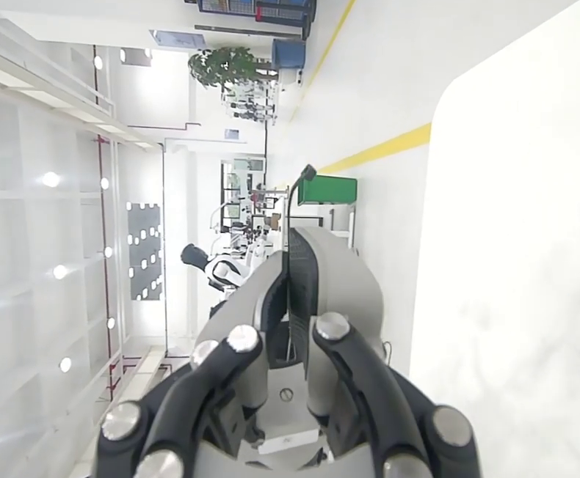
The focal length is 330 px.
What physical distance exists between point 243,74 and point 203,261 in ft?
12.601

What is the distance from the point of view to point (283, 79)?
18.729 feet

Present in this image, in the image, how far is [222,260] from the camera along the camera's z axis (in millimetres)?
2829

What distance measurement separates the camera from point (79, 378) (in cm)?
673.1

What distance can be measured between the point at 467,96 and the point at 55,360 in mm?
7732

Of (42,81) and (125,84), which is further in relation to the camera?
(125,84)

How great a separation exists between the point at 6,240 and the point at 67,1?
148.14 inches

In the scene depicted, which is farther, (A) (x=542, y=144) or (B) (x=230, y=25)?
(B) (x=230, y=25)

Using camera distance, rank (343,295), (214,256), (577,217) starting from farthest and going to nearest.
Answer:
(214,256)
(577,217)
(343,295)

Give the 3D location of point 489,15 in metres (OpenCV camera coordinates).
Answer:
(0.769, -0.859, 1.301)

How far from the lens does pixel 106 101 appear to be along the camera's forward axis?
287.76 inches

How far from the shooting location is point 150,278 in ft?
26.038

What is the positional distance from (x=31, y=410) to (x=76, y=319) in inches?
67.45

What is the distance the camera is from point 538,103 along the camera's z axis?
0.286 meters

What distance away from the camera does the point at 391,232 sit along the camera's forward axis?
2.087 metres

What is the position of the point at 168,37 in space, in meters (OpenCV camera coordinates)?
(-1.848, -3.051, 5.021)

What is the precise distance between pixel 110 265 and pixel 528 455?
28.539 ft

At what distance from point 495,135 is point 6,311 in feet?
23.129

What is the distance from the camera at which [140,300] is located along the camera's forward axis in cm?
793.4

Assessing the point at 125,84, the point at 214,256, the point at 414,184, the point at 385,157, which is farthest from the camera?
the point at 125,84

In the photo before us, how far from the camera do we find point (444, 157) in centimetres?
41.9

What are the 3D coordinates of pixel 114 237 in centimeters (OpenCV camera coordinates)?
(-418.2, -2.0, 772.6)
